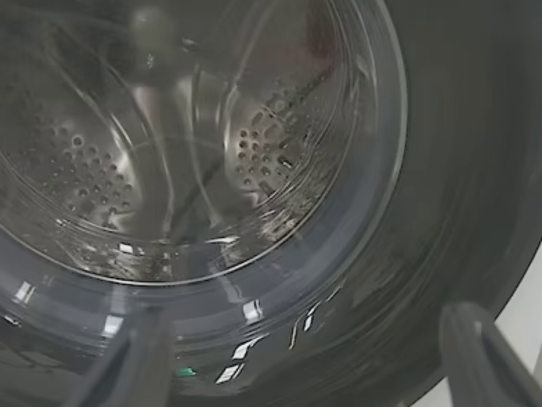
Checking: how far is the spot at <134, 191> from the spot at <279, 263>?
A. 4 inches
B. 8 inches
A
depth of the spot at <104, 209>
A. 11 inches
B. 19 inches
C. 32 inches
B
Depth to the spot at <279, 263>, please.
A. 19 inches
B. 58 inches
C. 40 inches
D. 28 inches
A
